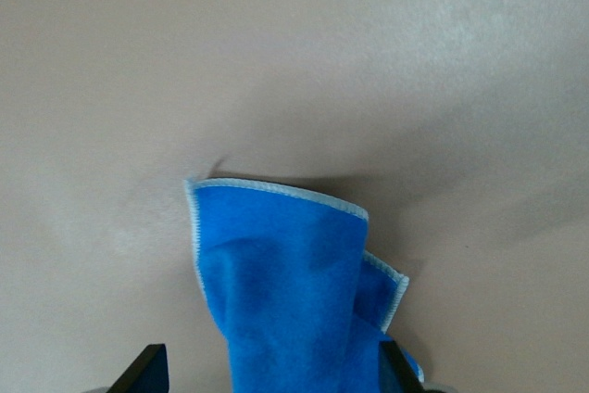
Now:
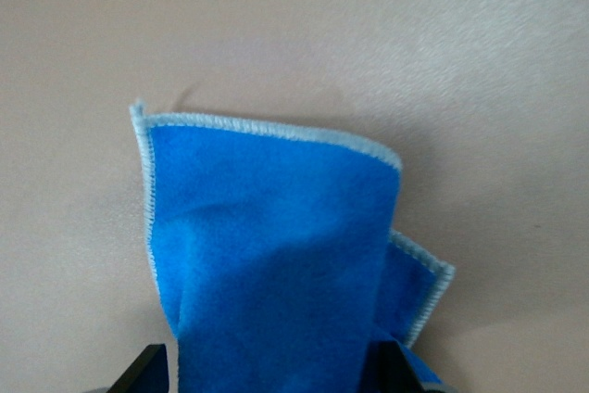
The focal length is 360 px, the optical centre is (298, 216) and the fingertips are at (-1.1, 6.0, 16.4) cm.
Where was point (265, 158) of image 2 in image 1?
[277, 207]
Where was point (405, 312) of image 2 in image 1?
[380, 307]
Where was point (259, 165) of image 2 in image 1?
[273, 212]
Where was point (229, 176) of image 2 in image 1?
[252, 219]
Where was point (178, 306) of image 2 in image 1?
[223, 309]
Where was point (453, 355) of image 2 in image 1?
[415, 331]
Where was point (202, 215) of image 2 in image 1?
[236, 247]
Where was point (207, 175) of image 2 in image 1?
[237, 218]
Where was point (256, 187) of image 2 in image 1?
[271, 227]
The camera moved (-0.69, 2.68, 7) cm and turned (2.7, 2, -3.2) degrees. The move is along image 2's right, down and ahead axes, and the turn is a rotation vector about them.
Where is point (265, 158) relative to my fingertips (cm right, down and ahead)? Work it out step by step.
Match in image 1: (277, 207)
Lens distortion: small
Without the rotation = (277, 207) rotated by (-2.7, -2, 3.2) degrees = (264, 222)
Disparity in y = 222 - 158 = 64 px
Pixels from centre = 222 - 216 = 6 px
Depth = (focal length * move down - pixels from centre * move ahead) / disparity = (360 * 2.68 - 6 * 7) / 64 = (964.8 - 42) / 64 = 922.8 / 64 = 14.4 cm
Right of the camera = (x - centre x) * depth / focal length = (265 - 298) * 14.4 / 360 = -1.3 cm
Down from the camera = (y - centre y) * depth / focal length = (158 - 216) * 14.4 / 360 = -2.3 cm
Offset = (right, down, depth) - fingertips = (-1.3, -2.3, 14.4) - (-1.1, 6.0, 16.4) = (-0.2, -8.3, -2.0) cm
Would closing now pinch that exact spot? no
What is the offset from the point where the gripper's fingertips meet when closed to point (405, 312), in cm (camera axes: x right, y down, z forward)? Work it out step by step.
Match in image 1: (380, 307)
Lens distortion: small
Without the rotation = (380, 307) rotated by (-2.7, -2, 3.2) degrees = (362, 329)
Disparity in x = 362 - 405 = -43 px
Pixels from centre = 362 - 298 = 64 px
Depth = (focal length * move right - pixels from centre * move ahead) / disparity = (360 * (-0.69) - 64 * 7) / (-43) = (-248.4 - 448) / (-43) = -696.4 / (-43) = 16.2 cm
Right of the camera = (x - centre x) * depth / focal length = (405 - 298) * 16.2 / 360 = 4.8 cm
Down from the camera = (y - centre y) * depth / focal length = (312 - 216) * 16.2 / 360 = 4.3 cm
Offset = (right, down, depth) - fingertips = (4.8, 4.3, 16.2) - (-1.1, 6.0, 16.4) = (5.9, -1.7, -0.2) cm
Would closing now pinch that exact spot? no
